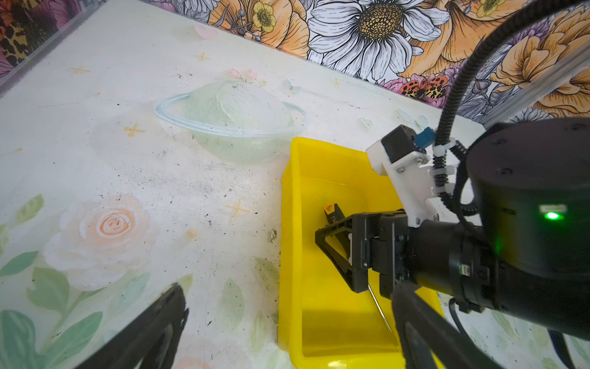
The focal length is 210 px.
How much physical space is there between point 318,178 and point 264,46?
0.374 m

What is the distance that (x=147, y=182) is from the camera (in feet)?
0.896

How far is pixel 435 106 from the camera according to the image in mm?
713

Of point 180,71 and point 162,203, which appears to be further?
point 180,71

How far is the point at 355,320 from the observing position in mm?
275

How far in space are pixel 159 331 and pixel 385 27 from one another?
0.673 metres

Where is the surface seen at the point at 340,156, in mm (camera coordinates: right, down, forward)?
(70, -42, 331)

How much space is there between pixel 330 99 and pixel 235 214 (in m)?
0.356

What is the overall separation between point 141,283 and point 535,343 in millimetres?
588

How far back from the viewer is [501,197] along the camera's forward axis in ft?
0.356

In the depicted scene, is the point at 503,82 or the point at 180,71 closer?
the point at 180,71

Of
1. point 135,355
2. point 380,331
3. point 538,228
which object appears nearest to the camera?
point 135,355

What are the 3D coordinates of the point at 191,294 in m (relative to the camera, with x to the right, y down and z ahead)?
(-0.113, 0.112, 0.232)

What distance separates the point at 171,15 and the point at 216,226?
484 mm

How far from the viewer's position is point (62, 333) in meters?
0.186

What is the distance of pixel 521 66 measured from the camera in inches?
23.88

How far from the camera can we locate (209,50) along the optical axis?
0.446 metres

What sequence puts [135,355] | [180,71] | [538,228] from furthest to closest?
[180,71]
[538,228]
[135,355]

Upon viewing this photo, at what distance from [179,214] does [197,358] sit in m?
0.145

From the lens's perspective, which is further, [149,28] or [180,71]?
[149,28]

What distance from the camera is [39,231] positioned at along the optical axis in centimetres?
21.3

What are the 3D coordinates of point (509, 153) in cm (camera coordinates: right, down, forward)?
(11.2, -1.5, 11.2)

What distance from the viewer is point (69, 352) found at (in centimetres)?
18.3
